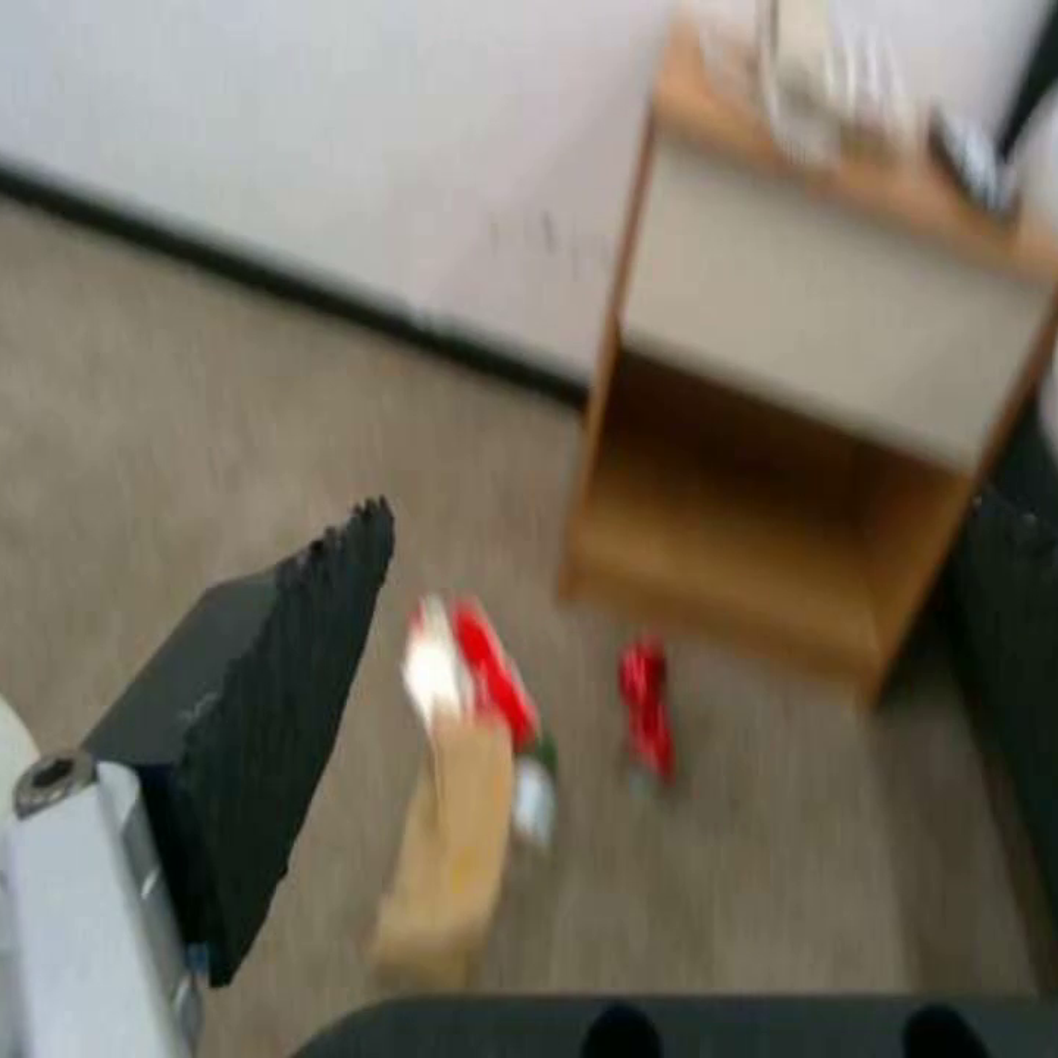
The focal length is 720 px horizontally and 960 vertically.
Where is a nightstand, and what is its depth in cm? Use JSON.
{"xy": [828, 350], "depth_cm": 64.9}
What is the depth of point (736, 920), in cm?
66.2
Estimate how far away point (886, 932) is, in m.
0.697
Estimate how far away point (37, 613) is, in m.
0.657
